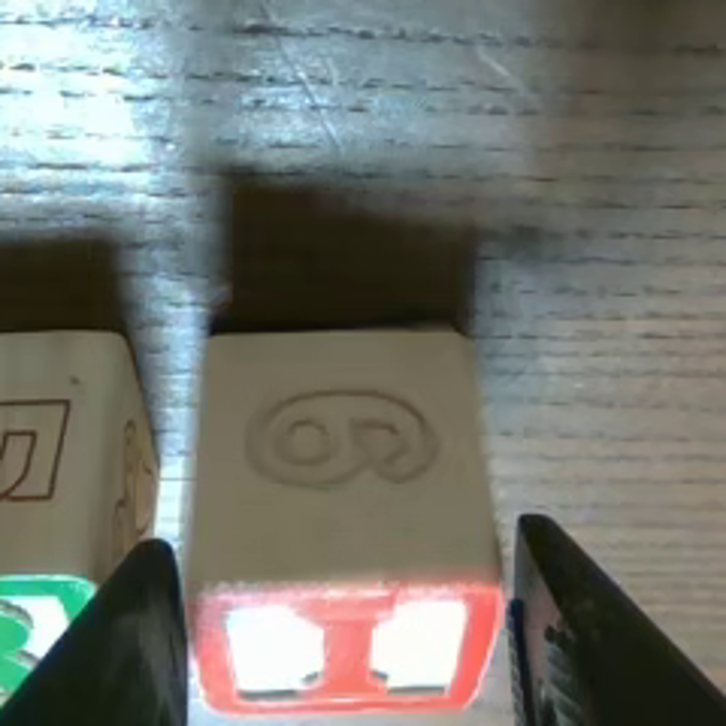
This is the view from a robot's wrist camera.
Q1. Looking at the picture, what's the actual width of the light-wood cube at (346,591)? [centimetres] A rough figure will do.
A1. 3

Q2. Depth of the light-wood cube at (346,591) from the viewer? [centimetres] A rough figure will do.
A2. 9

